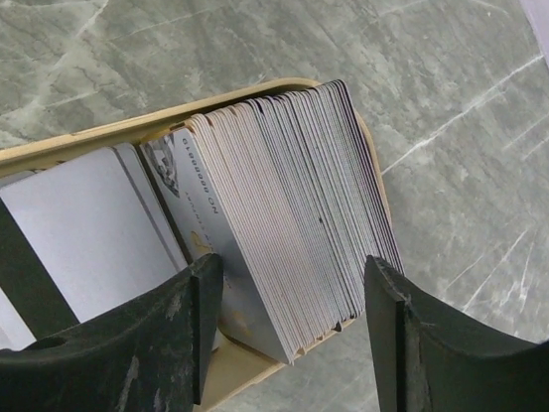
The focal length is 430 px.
Q1. What margin of depth does the surface at <531, 146> have over the surface at <393, 55>? Report lengths in mm.
A1. About 73 millimetres.

Q2. What margin of depth does the surface at <525, 57> have over the surface at <123, 290>? Report lengths in mm.
A2. About 159 millimetres.

Q3. Please report the distance between the lens and the surface at <17, 83>. Report lengths in mm.
A3. About 157 millimetres.

Q4. Which is nearer in depth, the surface at <535, 9> or the surface at <356, 151>?
A4. The surface at <356, 151>.

Q5. Checking: how far is the surface at <525, 57> from the surface at <531, 146>? Report lengths in mm.
A5. About 66 millimetres.

Q6. Quick check: how far is the surface at <356, 151> from the surface at <123, 290>? Report lengths in mm.
A6. About 93 millimetres.

